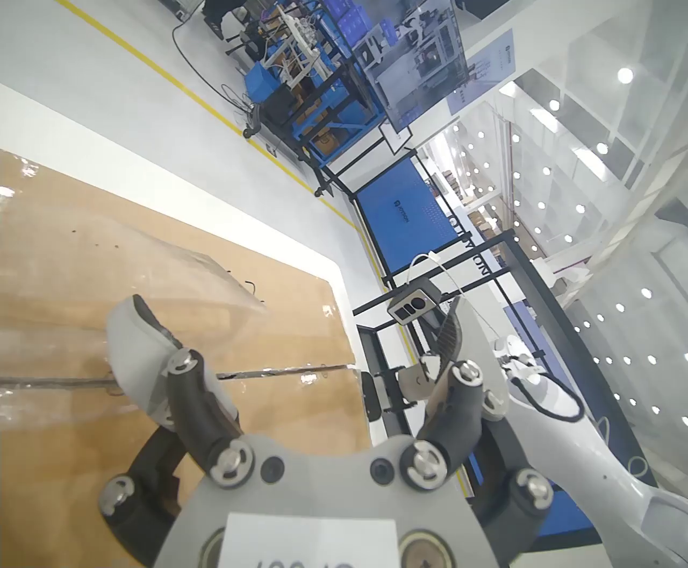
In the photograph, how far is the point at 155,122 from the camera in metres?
1.38

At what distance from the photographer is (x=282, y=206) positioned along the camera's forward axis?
2.14 m

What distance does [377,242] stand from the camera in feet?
11.61

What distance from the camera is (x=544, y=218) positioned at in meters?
4.51

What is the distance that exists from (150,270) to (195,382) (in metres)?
0.12

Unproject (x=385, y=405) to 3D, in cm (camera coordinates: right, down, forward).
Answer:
(6.9, 14.2, 31.1)

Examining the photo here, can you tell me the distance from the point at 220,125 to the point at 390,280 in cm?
243.3

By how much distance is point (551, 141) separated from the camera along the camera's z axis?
3683mm

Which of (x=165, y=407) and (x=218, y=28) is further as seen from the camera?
(x=218, y=28)

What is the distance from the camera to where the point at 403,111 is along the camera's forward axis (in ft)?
8.16

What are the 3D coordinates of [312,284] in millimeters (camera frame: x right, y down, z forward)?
(-20, -5, 314)

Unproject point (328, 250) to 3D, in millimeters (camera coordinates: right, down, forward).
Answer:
(-6, -364, 2490)

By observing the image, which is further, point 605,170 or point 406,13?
point 605,170

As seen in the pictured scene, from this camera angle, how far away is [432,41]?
1980 millimetres

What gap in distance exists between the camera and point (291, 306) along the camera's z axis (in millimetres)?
258

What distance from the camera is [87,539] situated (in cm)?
8.5

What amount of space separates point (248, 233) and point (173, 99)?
5.785ft

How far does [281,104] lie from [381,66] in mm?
910

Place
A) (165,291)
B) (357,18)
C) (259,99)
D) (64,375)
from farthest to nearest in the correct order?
(259,99)
(357,18)
(165,291)
(64,375)

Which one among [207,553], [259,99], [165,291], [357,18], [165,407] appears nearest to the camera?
[207,553]

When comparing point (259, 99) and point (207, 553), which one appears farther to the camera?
point (259, 99)

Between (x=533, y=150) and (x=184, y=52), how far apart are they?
16.449 ft

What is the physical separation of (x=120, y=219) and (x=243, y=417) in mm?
146
